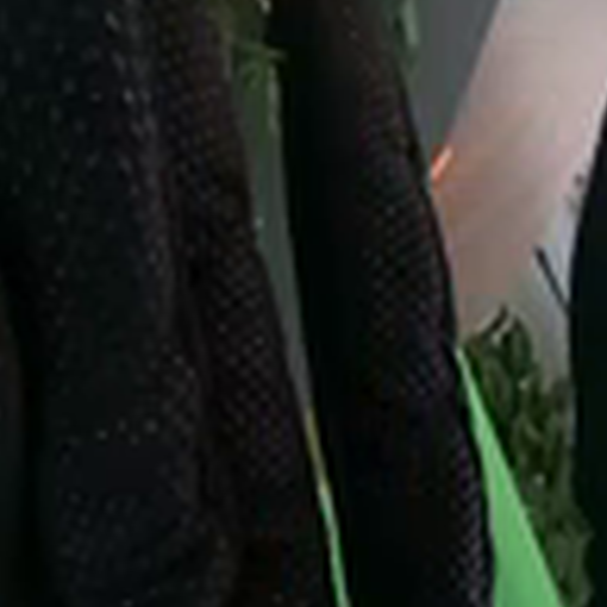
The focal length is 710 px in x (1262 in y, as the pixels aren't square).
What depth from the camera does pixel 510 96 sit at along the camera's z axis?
0.393 m

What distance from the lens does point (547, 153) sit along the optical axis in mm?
516

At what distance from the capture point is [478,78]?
1.147ft

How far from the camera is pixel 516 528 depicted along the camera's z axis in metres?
1.425

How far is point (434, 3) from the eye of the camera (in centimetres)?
27.7
